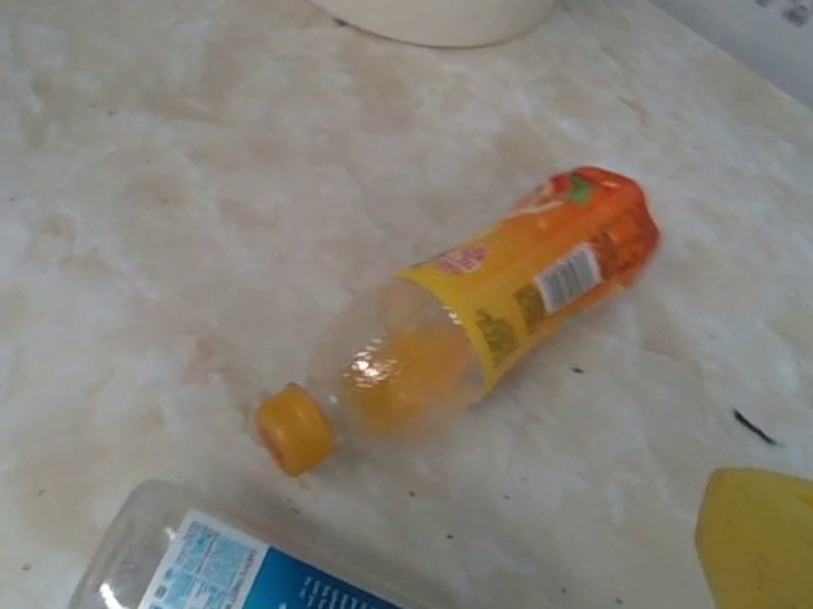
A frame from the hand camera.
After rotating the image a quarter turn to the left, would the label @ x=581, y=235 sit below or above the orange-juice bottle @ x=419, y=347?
Above.

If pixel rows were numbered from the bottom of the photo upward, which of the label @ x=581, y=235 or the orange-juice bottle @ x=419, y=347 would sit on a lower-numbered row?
The orange-juice bottle.

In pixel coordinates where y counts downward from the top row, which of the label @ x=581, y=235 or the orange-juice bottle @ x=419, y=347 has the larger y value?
The orange-juice bottle.

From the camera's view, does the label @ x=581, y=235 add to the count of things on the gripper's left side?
No.

